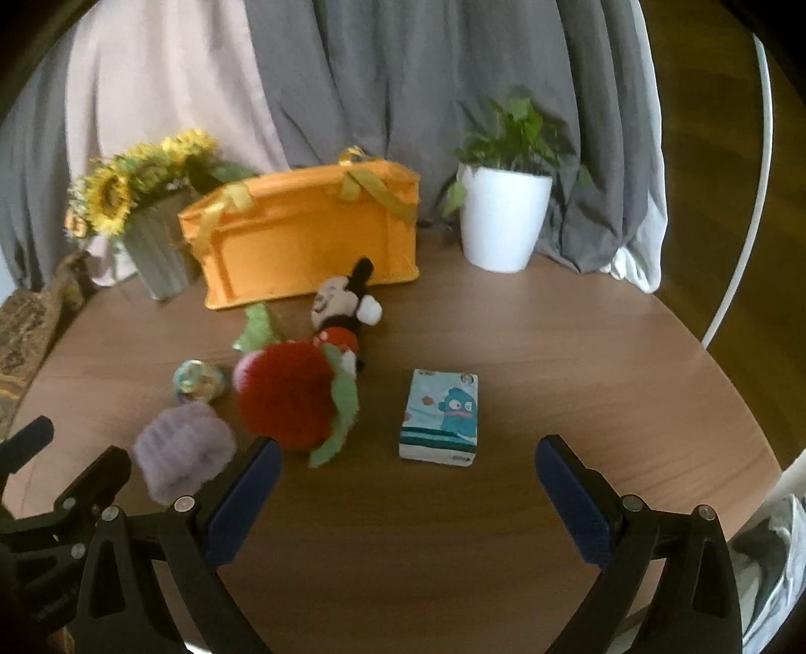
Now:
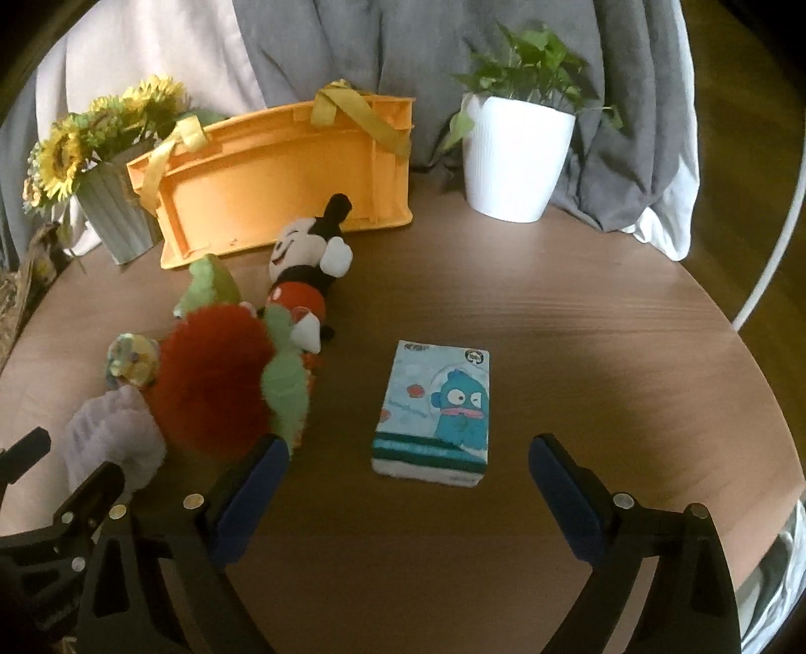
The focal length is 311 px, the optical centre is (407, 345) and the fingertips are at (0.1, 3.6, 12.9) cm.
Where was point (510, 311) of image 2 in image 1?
[505, 344]
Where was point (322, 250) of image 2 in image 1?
[356, 304]
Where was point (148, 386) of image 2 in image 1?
[215, 401]
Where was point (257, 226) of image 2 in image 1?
[293, 278]
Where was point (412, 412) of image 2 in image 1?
[425, 414]
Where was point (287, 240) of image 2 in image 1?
[327, 294]
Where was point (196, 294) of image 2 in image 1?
[253, 333]
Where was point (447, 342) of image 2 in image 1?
[449, 369]
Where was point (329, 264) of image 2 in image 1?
[364, 315]
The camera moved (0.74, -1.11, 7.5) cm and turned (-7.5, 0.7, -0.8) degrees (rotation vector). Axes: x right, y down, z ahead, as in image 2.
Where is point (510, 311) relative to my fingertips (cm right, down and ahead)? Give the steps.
Match in image 1: (505, 344)
Lens distortion: too large to triangulate
Depth by eye ≈ 23.5 cm
Right of the camera ≈ 8.1 cm
Down from the camera ≈ -2.7 cm
Offset = (right, down, depth) − fingertips = (8.1, -2.7, 23.5) − (0.1, 3.6, 12.9) = (8.0, -6.3, 10.6) cm
Between the fingers? no
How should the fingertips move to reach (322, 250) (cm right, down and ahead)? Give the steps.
Match in image 1: (356, 304)
Lens distortion: too large to triangulate
Depth by eye ≈ 20.4 cm
Right of the camera ≈ -5.9 cm
Down from the camera ≈ -6.6 cm
Offset = (right, down, depth) − fingertips = (-5.9, -6.6, 20.4) − (0.1, 3.6, 12.9) = (-6.0, -10.2, 7.5) cm
Between the fingers? no
